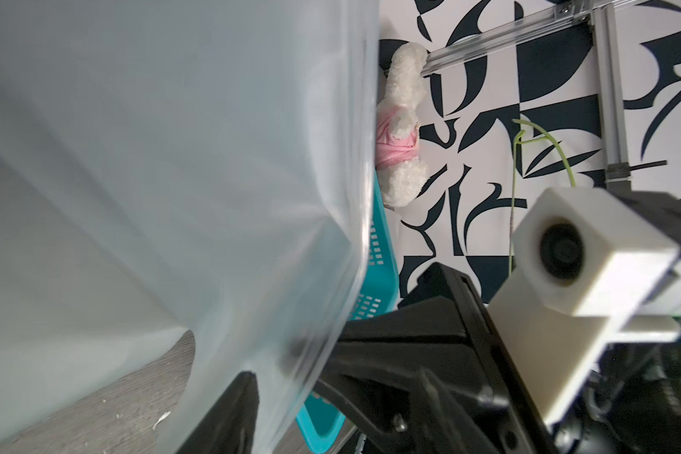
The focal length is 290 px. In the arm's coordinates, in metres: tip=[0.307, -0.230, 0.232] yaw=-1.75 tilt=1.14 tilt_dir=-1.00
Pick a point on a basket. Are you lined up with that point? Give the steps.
Basket: at (320, 421)
Where the gripper would land if it went straight down: (79, 332)
Offset right in the image ≈ 0.173 m
Offset up in the image ≈ -0.093 m
Image right, in the arm's axes = (cos(yaw), sin(yaw)) = (cos(-1.75), sin(-1.75)) = (-0.178, -0.984)
Image up, in the arm's axes = (-sin(yaw), cos(yaw)) = (0.984, -0.178)
Move = offset right × image right + offset up × image up = 0.173 × (-0.178, -0.984) + (-0.093) × (0.984, -0.178) = (-0.122, -0.154) m
Goal = tip + move = (0.307, -0.230) + (-0.122, -0.154) = (0.185, -0.384) m
Length of the move = √((-0.122)² + (-0.154)²) = 0.196 m
Lined up (within 0.02 m)? 0.196 ≥ 0.02, so no
